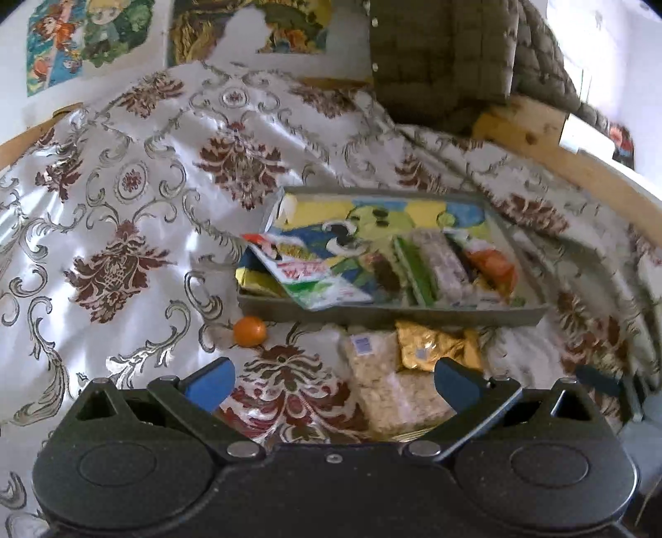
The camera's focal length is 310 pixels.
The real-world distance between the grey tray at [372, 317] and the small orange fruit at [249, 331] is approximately 0.122 m.
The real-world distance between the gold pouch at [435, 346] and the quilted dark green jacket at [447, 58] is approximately 0.702 m.
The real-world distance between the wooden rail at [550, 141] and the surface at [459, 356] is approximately 0.509 m.
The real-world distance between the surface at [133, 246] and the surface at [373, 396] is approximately 0.375 m.
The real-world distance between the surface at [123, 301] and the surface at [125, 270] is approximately 0.050 m.
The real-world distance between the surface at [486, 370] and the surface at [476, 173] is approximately 0.368 m.
